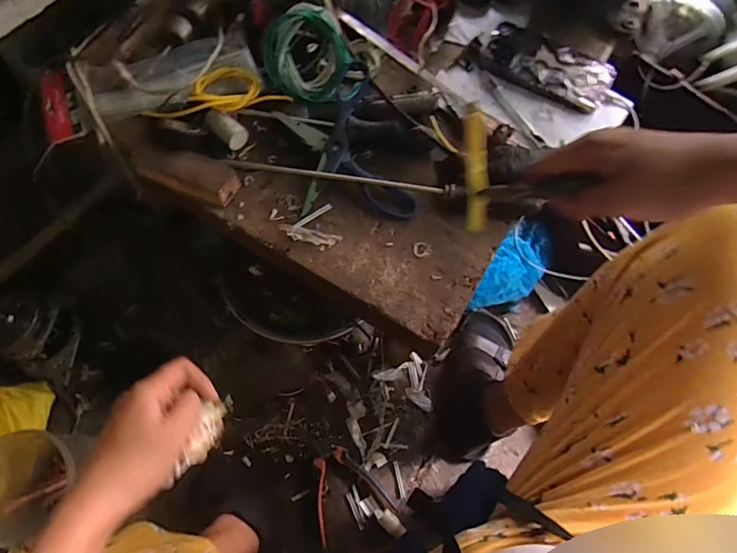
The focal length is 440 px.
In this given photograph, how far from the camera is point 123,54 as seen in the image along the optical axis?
0.57m

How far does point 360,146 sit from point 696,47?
1.892 feet

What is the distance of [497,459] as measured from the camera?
75.6 centimetres

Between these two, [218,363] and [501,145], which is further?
[218,363]

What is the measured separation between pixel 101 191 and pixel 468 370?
71.7cm

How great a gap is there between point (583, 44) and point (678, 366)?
1.493 ft

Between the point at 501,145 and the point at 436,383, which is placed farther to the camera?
the point at 436,383

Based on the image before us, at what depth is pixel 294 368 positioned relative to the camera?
765 mm

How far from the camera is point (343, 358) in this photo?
2.583ft

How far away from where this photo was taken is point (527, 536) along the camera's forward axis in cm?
39.4

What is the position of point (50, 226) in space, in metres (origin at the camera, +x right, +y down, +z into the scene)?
(-0.580, -0.091, 0.744)

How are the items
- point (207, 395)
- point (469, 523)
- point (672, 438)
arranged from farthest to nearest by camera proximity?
1. point (469, 523)
2. point (672, 438)
3. point (207, 395)

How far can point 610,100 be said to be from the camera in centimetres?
59.0

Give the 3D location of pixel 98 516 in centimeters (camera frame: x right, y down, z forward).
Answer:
(-17.5, 15.5, 26.8)

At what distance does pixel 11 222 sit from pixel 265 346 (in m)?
0.50

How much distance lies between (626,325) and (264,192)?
1.348ft

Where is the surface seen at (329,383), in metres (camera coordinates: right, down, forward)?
(-0.071, 0.185, 0.761)

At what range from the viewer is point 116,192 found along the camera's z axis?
0.77m

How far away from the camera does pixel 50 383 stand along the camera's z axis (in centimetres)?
71.4

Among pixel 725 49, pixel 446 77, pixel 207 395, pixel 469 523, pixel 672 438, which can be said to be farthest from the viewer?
pixel 725 49

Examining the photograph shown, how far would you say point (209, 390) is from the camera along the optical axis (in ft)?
1.19

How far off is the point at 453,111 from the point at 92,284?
0.67 metres

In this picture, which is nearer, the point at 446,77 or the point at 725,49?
the point at 446,77
